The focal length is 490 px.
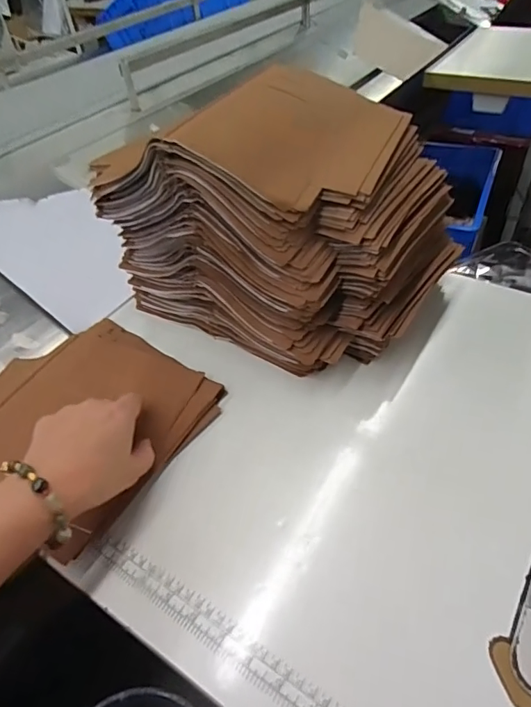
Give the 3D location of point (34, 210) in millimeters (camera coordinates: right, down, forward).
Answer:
(-381, -235, 800)

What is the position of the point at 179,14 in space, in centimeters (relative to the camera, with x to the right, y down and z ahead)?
(-27.8, -110.1, 157.3)

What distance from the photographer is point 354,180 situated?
472 mm

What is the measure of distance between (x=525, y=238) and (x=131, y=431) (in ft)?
5.31

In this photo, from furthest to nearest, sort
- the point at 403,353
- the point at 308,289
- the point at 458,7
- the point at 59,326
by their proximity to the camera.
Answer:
the point at 458,7, the point at 59,326, the point at 403,353, the point at 308,289

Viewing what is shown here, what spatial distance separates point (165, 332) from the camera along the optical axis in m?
0.59

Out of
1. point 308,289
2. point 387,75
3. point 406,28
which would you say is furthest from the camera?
point 406,28

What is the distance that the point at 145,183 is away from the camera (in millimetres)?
480

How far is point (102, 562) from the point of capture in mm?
394

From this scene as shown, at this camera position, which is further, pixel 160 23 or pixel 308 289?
pixel 160 23

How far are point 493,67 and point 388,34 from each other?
34.96 inches

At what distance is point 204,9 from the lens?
5.423 ft

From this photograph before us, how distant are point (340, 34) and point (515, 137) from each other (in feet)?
2.43

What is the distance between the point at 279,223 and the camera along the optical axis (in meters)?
0.45

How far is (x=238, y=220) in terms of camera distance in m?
0.45

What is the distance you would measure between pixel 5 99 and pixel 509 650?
54.40 inches

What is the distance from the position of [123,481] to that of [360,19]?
164.8 centimetres

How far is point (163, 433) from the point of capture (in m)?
0.46

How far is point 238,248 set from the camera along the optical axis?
1.529ft

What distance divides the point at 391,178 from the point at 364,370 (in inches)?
7.90

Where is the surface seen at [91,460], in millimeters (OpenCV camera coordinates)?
(-133, 82, 371)

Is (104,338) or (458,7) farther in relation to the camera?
(458,7)

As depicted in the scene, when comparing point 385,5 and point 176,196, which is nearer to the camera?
point 176,196
